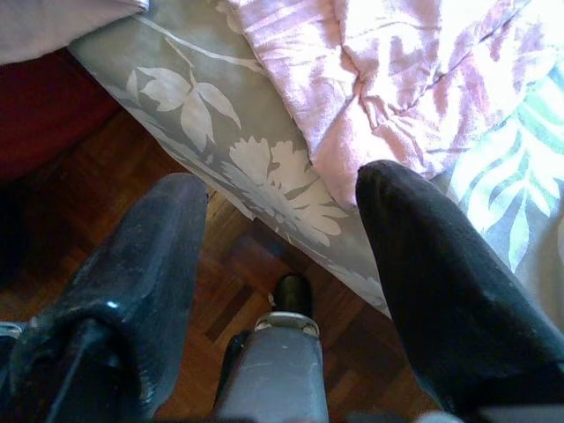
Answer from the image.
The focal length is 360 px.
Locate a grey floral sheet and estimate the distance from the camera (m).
x=239, y=168, 0.275 metres
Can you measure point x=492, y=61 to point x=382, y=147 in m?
around 0.083 metres
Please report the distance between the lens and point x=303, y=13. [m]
around 0.214 metres
